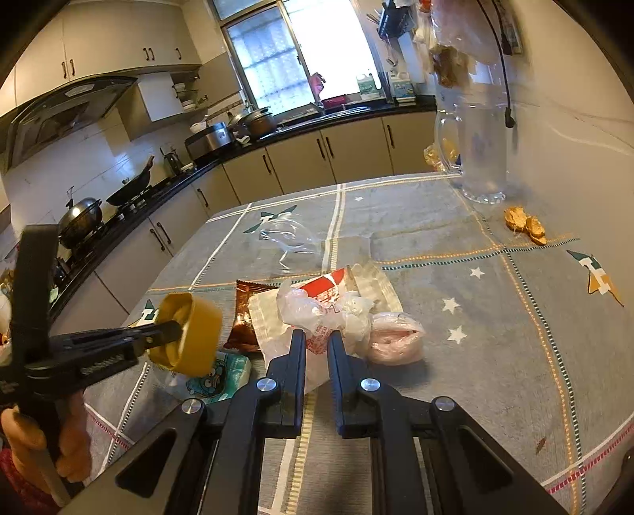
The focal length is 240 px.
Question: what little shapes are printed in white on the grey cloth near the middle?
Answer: small stars

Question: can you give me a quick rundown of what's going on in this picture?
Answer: a black gripper is reaching over a table covered with a grey cloth, with crumpled wrappers and plastic bags lying in front of it. a second gripper on the left, with a hand near it, is holding something yellow. behind the table there's a kitchen with beige cabinets, a dark counter, a stove and a bright window.

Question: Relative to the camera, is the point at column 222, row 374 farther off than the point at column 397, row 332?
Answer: Yes.

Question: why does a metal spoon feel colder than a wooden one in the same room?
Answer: metal conducts heat away from your hand faster than wood does.

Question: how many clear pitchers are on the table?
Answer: just one

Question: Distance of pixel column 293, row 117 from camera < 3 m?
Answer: Yes.

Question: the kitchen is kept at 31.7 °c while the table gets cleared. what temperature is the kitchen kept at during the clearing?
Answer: 31.7 °c

